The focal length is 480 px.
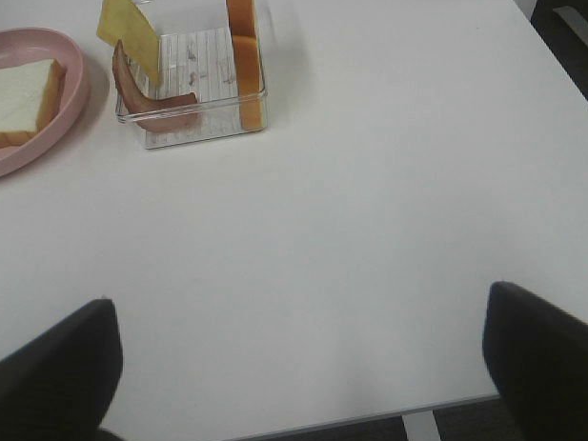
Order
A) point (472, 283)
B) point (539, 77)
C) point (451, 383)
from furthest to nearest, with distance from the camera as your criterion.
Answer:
1. point (539, 77)
2. point (472, 283)
3. point (451, 383)

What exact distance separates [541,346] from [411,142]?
13.58 inches

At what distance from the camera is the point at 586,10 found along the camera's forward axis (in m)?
1.763

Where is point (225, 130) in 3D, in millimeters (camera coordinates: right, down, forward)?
(-64, -84, 440)

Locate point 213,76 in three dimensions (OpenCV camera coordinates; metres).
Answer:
(-0.084, -0.152, 0.498)

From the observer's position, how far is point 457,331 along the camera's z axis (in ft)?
1.083

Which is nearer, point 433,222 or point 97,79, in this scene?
point 433,222

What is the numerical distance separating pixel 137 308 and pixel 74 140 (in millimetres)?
202

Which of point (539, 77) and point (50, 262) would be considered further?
point (539, 77)

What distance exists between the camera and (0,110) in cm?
46.1

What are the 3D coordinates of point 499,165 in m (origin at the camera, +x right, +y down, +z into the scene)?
(0.172, -0.047, 0.400)

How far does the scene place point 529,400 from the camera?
4.08 inches

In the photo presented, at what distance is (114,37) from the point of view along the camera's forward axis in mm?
444

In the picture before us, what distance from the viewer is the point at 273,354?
33.4 centimetres

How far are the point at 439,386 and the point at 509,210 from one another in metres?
0.151

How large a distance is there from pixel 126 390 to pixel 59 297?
98mm

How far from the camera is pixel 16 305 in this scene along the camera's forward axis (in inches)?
14.77

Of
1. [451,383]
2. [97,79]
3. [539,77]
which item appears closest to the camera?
[451,383]

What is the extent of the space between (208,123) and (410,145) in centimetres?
18.3

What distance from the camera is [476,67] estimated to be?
46.6cm

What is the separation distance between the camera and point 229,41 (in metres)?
0.527

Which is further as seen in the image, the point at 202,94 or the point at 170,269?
the point at 202,94

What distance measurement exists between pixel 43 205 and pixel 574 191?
44.7 cm
